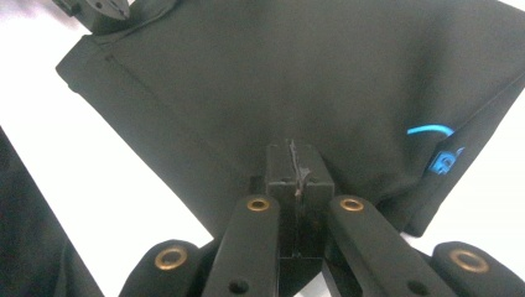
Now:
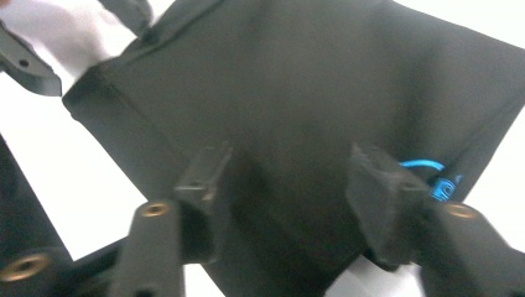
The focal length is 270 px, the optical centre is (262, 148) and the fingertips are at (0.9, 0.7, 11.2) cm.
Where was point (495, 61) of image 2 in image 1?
[510, 24]
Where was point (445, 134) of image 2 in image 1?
[456, 99]
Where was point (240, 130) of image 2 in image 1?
[248, 100]
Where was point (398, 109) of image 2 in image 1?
[409, 75]
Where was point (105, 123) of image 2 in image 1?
[106, 94]
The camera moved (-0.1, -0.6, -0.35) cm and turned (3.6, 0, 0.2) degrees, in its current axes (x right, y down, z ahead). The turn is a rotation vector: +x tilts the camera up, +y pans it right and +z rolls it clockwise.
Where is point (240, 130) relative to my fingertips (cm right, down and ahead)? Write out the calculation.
Match in image 1: (248, 100)
Lens distortion: small
Corrected for the turn = (248, 100) rotated by (-3.6, 0, -0.2) degrees = (248, 117)
Parallax in y = 117 - 130 = -13 px
Pixels from centre = 117 - 148 = -31 px
Depth = (focal length · move down - pixels from centre · move ahead) / parallax = (270 · (-0.6) - (-31) · (-0.35)) / (-13) = (-162 - 10.85) / (-13) = -172.85 / (-13) = 13.3 cm
Right of the camera = (x - centre x) · depth / focal length = (240 - 262) · 13.3 / 270 = -1.1 cm
Down from the camera = (y - centre y) · depth / focal length = (130 - 148) · 13.3 / 270 = -0.9 cm
Offset = (right, down, depth) - fingertips = (-1.1, -0.9, 13.3) - (0.9, 0.7, 11.2) = (-2.0, -1.6, 2.1) cm
Would the fingertips close on that exact spot? no
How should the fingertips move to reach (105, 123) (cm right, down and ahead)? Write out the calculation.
Match in image 1: (106, 94)
Lens distortion: small
Corrected for the turn = (106, 94) rotated by (-3.6, 0, -0.2) degrees = (107, 112)
Parallax in y = 112 - 123 = -11 px
Pixels from centre = 112 - 148 = -36 px
Depth = (focal length · move down - pixels from centre · move ahead) / parallax = (270 · (-0.6) - (-36) · (-0.35)) / (-11) = (-162 - 12.6) / (-11) = -174.6 / (-11) = 15.9 cm
Right of the camera = (x - centre x) · depth / focal length = (105 - 262) · 15.9 / 270 = -9.2 cm
Down from the camera = (y - centre y) · depth / focal length = (123 - 148) · 15.9 / 270 = -1.5 cm
Offset = (right, down, depth) - fingertips = (-9.2, -1.5, 15.9) - (0.9, 0.7, 11.2) = (-10.1, -2.2, 4.7) cm
Would the fingertips close on that exact spot? no
